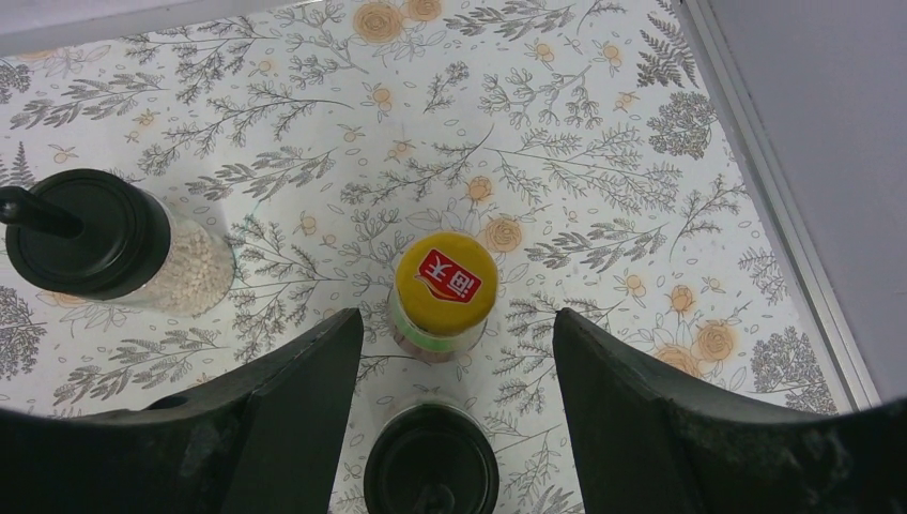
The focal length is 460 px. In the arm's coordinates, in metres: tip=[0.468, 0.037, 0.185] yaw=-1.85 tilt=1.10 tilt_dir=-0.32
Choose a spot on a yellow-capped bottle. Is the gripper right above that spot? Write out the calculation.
Yellow-capped bottle: pixel (445, 293)
Spot straight below the gripper: (455, 319)
Gap right in the picture ≈ -0.004 m
Gap up in the picture ≈ 0.007 m
Picture right, in the arm's axes = (cos(yaw), sin(yaw)) = (cos(-1.85), sin(-1.85)) = (-0.276, -0.961)
Picture up, in the arm's axes = (-sin(yaw), cos(yaw)) = (0.961, -0.276)
Move = gap right × picture right + gap up × picture up = -0.004 × (-0.276, -0.961) + 0.007 × (0.961, -0.276) = (0.008, 0.002) m
New position = tip + move = (0.468, 0.037) + (0.008, 0.002) = (0.476, 0.039) m
Distance to move = √(0.008² + 0.002²) = 0.008 m
Lined up (within 0.02 m)? 0.008 < 0.02, so yes
